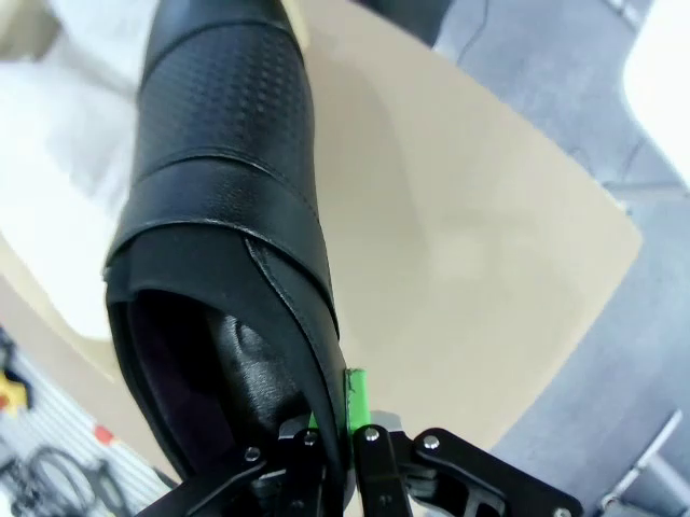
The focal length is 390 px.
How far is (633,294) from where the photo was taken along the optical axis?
118.9cm

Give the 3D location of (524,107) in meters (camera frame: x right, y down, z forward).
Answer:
(0.598, -0.527, 1.138)

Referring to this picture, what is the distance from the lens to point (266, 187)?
0.328 feet

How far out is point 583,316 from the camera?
365 millimetres

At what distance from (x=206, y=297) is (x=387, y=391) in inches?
13.45

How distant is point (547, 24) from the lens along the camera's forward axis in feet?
3.529

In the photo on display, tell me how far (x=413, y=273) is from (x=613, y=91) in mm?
1326

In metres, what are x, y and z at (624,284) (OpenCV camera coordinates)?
(1.031, 0.068, 1.189)

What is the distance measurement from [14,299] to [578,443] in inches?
70.97

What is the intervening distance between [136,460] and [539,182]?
78.3cm

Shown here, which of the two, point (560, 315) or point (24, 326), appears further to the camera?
point (24, 326)

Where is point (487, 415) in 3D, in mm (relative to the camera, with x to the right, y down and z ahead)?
(156, 161, 388)

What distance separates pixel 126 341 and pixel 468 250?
0.322m

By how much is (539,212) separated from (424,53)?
19.2 cm

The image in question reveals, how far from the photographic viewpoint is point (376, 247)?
0.370 metres

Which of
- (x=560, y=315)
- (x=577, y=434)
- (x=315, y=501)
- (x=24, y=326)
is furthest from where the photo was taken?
(x=577, y=434)

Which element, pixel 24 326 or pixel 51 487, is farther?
pixel 51 487

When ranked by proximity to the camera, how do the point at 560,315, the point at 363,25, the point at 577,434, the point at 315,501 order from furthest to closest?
the point at 577,434 > the point at 560,315 > the point at 363,25 > the point at 315,501

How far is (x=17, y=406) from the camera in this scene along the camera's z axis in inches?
23.07

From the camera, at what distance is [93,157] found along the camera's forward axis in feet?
0.857

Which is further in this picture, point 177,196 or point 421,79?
point 421,79

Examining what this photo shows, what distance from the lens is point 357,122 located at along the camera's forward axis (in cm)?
35.3

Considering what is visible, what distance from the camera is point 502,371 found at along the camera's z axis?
0.379m
